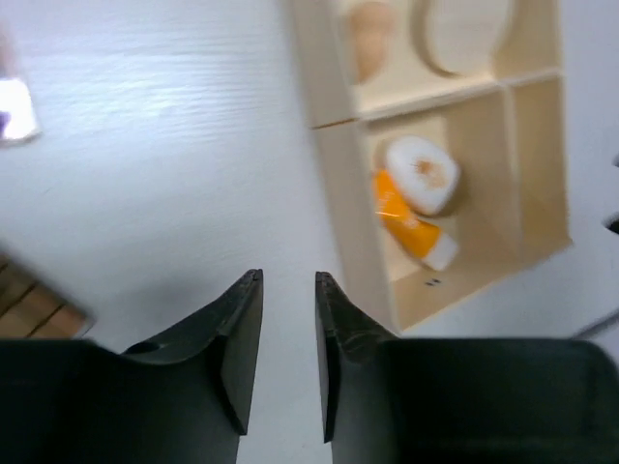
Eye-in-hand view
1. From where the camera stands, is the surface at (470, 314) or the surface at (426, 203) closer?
the surface at (426, 203)
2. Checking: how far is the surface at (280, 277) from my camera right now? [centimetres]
32.3 cm
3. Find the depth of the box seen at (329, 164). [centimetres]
30.9 cm
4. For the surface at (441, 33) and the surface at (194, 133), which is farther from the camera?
the surface at (441, 33)
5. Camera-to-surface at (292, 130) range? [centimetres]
30.8 cm
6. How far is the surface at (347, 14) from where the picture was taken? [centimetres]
30.8 cm
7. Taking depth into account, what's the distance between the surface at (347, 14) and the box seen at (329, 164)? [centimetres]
12.4 cm
